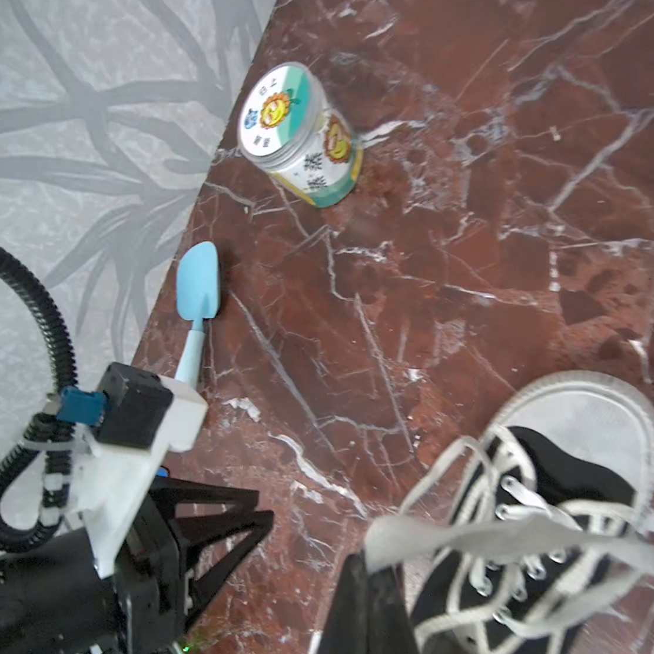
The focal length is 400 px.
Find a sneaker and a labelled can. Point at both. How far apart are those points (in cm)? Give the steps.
Sneaker: at (554, 494), depth ≈ 23.3 cm
Labelled can: at (299, 141), depth ≈ 32.5 cm
Gap across the image ≈ 28.8 cm
Depth gap = 32.5 - 23.3 = 9.2 cm
Total distance = sqrt(gap across the image^2 + depth gap^2) = sqrt(28.8^2 + 9.2^2) = 30.2 cm
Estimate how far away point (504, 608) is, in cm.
21.6
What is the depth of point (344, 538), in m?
0.336
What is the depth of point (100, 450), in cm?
19.2
